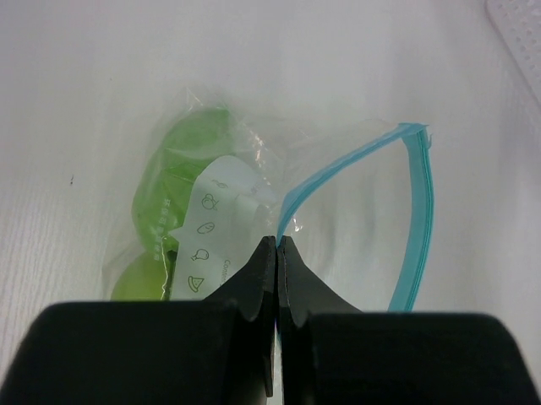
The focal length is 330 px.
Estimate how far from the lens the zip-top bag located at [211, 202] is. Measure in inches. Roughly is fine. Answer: 7 in
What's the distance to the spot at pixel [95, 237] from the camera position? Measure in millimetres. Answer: 227 mm
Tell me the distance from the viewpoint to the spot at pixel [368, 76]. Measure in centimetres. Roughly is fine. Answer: 28 cm
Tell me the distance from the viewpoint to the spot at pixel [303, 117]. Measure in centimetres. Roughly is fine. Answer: 27 cm
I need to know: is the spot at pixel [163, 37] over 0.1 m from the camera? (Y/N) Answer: Y
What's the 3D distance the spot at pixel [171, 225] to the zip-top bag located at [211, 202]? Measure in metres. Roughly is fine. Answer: 0.04 m
